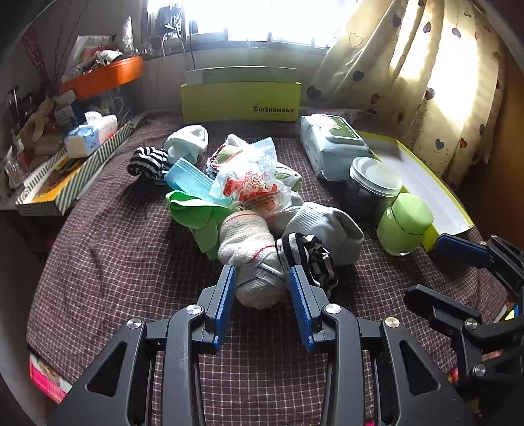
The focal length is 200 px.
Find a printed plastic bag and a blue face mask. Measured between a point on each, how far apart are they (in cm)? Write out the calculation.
Printed plastic bag: pixel (246, 179), depth ≈ 19.0 cm
Blue face mask: pixel (184, 176), depth ≈ 21.0 cm
Offset in the image plane ≈ 7.2 cm
Depth offset = 21.0 - 19.0 = 2.0 cm
Total distance = √(offset in the image plane² + depth offset²) = √(7.2² + 2.0²) = 7.5 cm
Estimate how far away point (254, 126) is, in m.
0.406
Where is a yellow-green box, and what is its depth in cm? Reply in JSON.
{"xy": [239, 99], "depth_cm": 39.3}
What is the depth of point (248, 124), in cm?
41.3
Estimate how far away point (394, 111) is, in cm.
58.0
